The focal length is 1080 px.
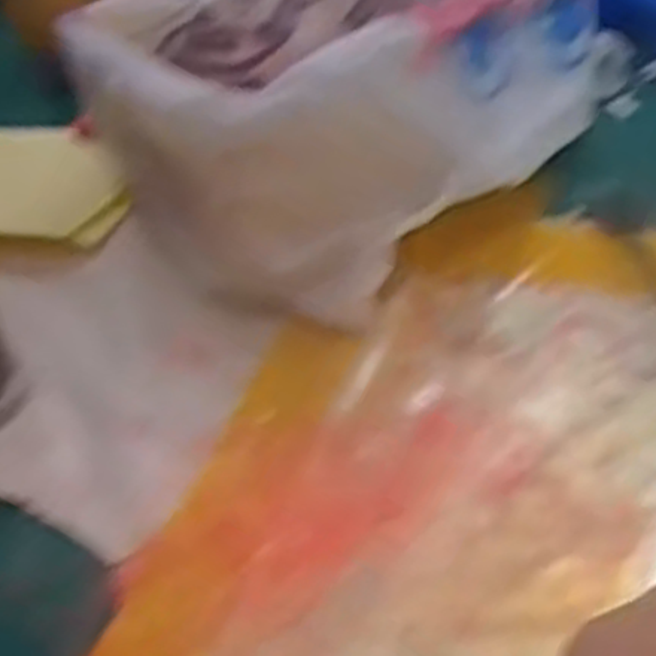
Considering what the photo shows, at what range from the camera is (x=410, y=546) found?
1.581ft

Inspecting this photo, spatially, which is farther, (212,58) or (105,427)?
(212,58)

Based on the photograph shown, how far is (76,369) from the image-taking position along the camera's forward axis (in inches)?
24.70

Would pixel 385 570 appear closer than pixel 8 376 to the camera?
Yes

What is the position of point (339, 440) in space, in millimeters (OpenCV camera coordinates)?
(6, 55, 535)

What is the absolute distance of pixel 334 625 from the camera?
1.526ft

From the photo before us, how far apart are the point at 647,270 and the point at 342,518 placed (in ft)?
0.67

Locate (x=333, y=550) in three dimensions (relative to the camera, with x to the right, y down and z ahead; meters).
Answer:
(0.003, 0.099, 0.490)

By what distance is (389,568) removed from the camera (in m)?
0.48

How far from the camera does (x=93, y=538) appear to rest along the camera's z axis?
0.53m

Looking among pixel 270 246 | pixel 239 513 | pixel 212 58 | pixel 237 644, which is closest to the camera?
pixel 237 644

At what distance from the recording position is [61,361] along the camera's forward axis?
63.5cm

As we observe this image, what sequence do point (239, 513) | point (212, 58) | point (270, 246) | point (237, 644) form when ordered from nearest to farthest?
point (237, 644) → point (239, 513) → point (270, 246) → point (212, 58)

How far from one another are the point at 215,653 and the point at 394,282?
0.23 m

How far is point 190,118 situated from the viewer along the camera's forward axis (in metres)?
0.55

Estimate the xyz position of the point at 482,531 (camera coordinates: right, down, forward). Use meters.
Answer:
(0.068, 0.089, 0.475)

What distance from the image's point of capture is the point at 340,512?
0.50 m

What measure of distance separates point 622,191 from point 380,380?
0.21 meters

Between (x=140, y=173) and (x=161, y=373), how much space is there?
12.9cm

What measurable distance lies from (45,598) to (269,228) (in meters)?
0.20

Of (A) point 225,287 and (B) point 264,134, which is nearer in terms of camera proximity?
(B) point 264,134

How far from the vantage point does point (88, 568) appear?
0.51 meters

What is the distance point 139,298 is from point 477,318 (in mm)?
209
